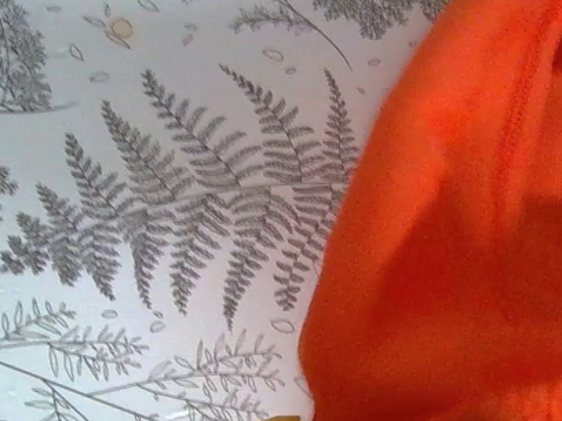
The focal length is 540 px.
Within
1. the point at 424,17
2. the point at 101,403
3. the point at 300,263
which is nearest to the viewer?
the point at 101,403

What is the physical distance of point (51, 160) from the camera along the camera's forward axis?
0.200m

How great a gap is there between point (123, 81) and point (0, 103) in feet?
0.140

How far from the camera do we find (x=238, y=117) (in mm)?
216

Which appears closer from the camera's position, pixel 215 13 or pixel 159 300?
pixel 159 300

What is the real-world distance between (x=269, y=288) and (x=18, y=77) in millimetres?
119

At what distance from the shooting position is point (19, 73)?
0.666 feet

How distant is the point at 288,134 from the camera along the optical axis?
219mm

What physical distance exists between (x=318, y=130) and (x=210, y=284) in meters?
0.076

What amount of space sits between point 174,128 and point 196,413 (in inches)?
4.20

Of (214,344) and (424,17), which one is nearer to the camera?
(214,344)

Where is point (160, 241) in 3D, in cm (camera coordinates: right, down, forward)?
(-4.4, 1.2, 20.2)

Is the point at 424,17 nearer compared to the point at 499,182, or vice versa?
the point at 499,182

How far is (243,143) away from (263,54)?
3.9 cm

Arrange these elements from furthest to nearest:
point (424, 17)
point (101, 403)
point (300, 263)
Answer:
1. point (424, 17)
2. point (300, 263)
3. point (101, 403)

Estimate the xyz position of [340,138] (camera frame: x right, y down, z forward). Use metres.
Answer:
(0.025, -0.030, 0.224)

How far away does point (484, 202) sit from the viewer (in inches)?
7.78

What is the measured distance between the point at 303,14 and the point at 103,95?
88mm

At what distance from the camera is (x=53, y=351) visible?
0.616 feet

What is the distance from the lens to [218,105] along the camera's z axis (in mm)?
216

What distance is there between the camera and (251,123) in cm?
21.7

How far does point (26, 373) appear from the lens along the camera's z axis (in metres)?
0.185

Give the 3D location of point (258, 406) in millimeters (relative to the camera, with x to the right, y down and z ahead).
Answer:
(-8, 73, 197)
